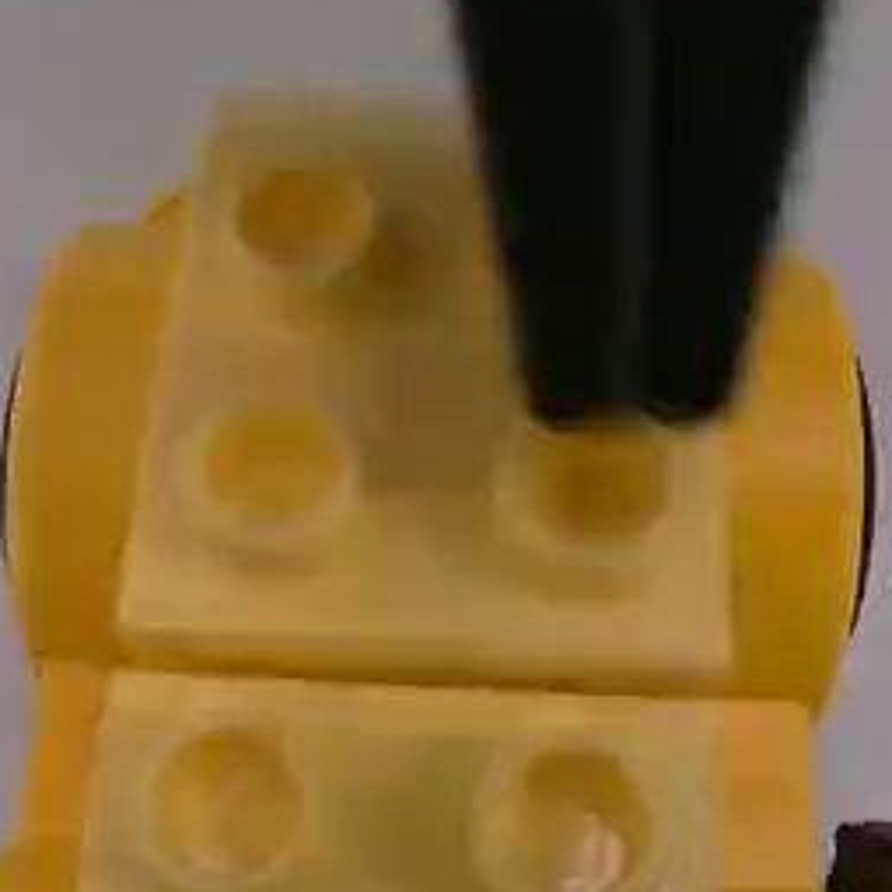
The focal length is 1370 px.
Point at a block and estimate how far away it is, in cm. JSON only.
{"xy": [355, 512], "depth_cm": 7.5}
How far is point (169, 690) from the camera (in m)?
0.074
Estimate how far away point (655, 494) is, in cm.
7.6
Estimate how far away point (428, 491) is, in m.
0.076
